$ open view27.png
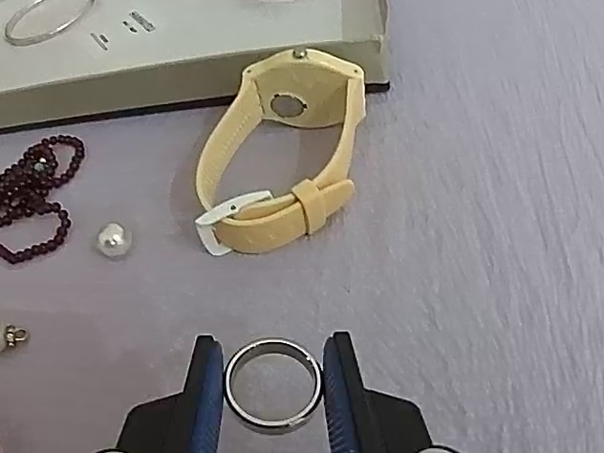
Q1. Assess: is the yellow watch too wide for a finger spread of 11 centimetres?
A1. No

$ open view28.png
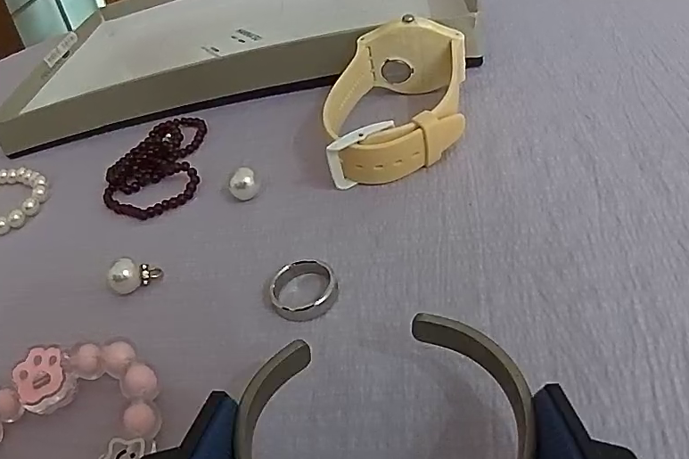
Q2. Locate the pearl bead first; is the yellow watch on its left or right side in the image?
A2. Right

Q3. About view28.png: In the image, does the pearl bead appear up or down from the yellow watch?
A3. Down

